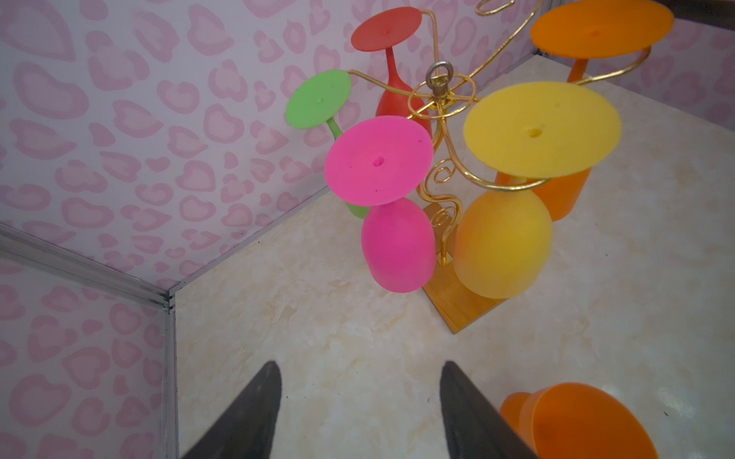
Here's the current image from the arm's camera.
Query: Find the real distance, not the image one, between the spot at (501, 115) and the spot at (564, 36).
A. 177 mm
B. 123 mm
C. 59 mm
D. 85 mm
Result: D. 85 mm
Query: Would you say the spot at (564, 36) lies more than 81 mm from where the camera is?
A. Yes
B. No
Result: A. Yes
Query: What distance separates the spot at (72, 388) from the camera?
A. 891 mm
B. 1267 mm
C. 440 mm
D. 626 mm
Result: C. 440 mm
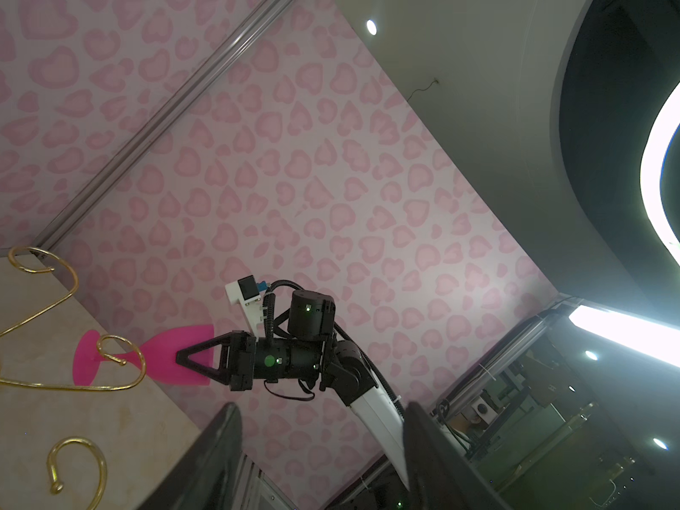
Query: Find the real distance, not the image one, between the spot at (590, 37) and the spot at (214, 144).
A. 2177 mm
B. 3153 mm
Result: A. 2177 mm
Query: Would you say the spot at (590, 37) lies more than 700 mm from where the camera is?
A. Yes
B. No
Result: A. Yes
Query: What distance separates the spot at (162, 256) from the camera?
A. 723 mm
B. 423 mm
C. 145 mm
D. 248 mm
Result: A. 723 mm
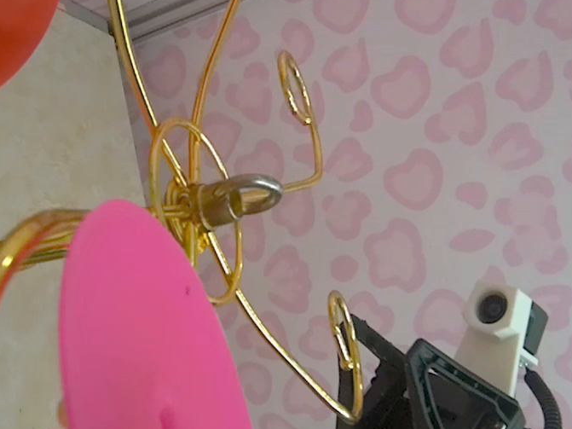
Query: Find the real distance, not the image one, between the spot at (432, 369) and the spot at (347, 147).
A. 483 mm
B. 277 mm
Result: A. 483 mm
Query: Would you say the spot at (565, 96) lies more than 2000 mm from where the camera is?
A. Yes
B. No
Result: B. No
Query: What distance separates the spot at (432, 369) from the camera?
A. 144 mm
B. 309 mm
Result: B. 309 mm
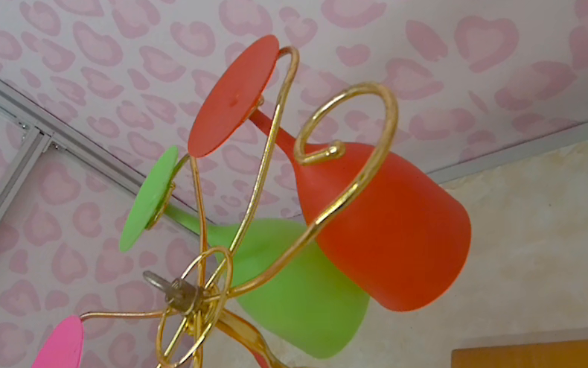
Query: Find the real distance, not the image one, between the spot at (21, 190) and the spot at (3, 145).
A. 125 mm
B. 208 mm
C. 346 mm
D. 75 mm
Result: D. 75 mm
Query: Would you say the spot at (3, 145) lies more than 1000 mm from where the camera is?
A. No
B. Yes
Result: A. No
Query: What distance separates the spot at (477, 8) from the camera?
A. 477 mm
B. 822 mm
C. 277 mm
D. 160 mm
Result: A. 477 mm
